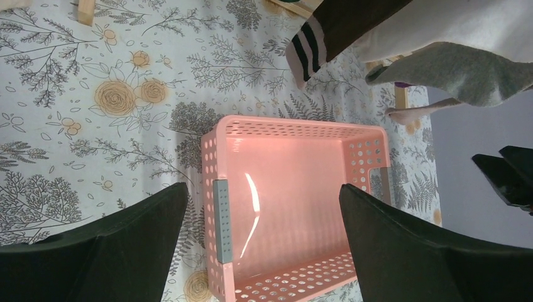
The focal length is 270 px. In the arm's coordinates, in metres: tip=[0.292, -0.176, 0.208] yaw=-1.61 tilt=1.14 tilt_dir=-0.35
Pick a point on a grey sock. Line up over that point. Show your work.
Grey sock: at (465, 69)
Spot straight below the gripper: (168, 193)
Gap right in the image ≈ 0.213 m
Gap up in the image ≈ 0.120 m
Image right, in the arm's axes = (cos(yaw), sin(yaw)) = (cos(-1.61), sin(-1.61)) = (-0.039, -0.999)
Image up, in the arm's axes = (-sin(yaw), cos(yaw)) = (0.999, -0.039)
Move = gap right × image right + gap up × image up = 0.213 × (-0.039, -0.999) + 0.120 × (0.999, -0.039) = (0.112, -0.217) m
Target = tip + move = (0.292, -0.176) + (0.112, -0.217) = (0.404, -0.393) m
Length of the move = √(0.112² + (-0.217)²) = 0.244 m
Lined up before the move (within 0.02 m)? 0.244 ≥ 0.02, so no
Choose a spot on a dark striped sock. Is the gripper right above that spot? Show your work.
Dark striped sock: at (327, 38)
Spot straight below the gripper: (168, 193)
Gap right in the image ≈ 0.119 m
Gap up in the image ≈ 0.166 m
Image right, in the arm's axes = (cos(yaw), sin(yaw)) = (cos(-1.61), sin(-1.61)) = (-0.039, -0.999)
Image up, in the arm's axes = (-sin(yaw), cos(yaw)) = (0.999, -0.039)
Move = gap right × image right + gap up × image up = 0.119 × (-0.039, -0.999) + 0.166 × (0.999, -0.039) = (0.161, -0.125) m
Target = tip + move = (0.292, -0.176) + (0.161, -0.125) = (0.453, -0.301) m
Length of the move = √(0.161² + (-0.125)²) = 0.204 m
Lined up (within 0.02 m)? 0.204 ≥ 0.02, so no
